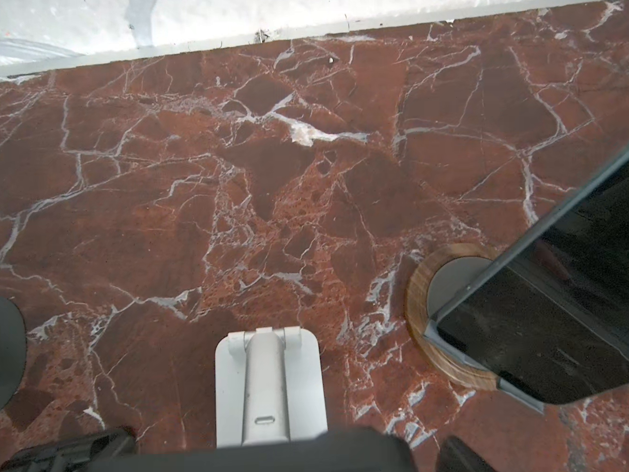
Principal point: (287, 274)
Find the displacement vector from the gripper fingertips to the dark phone, in inches, with components along the camera axes, x forward, y left, z up.
Answer: (-1.3, 0.4, 0.7)
